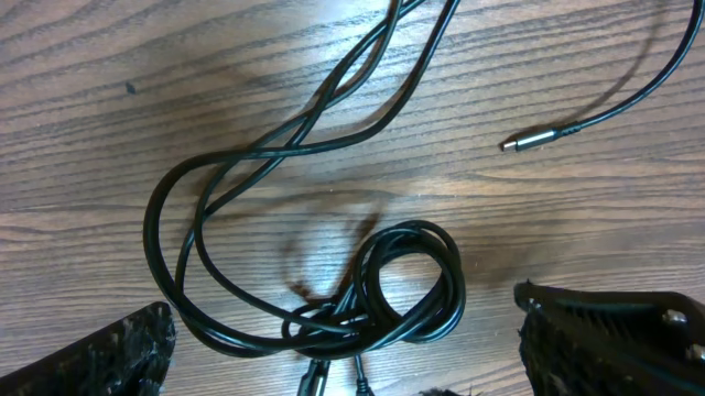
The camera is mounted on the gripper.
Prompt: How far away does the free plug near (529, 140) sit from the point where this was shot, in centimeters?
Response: around 22 centimeters

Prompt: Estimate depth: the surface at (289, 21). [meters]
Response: around 0.18 meters

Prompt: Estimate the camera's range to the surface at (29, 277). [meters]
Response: around 0.20 meters

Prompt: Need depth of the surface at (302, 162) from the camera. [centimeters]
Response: around 20 centimeters

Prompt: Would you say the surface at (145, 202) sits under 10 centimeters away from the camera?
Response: no

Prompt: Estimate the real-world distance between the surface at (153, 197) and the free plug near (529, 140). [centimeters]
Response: around 22 centimeters

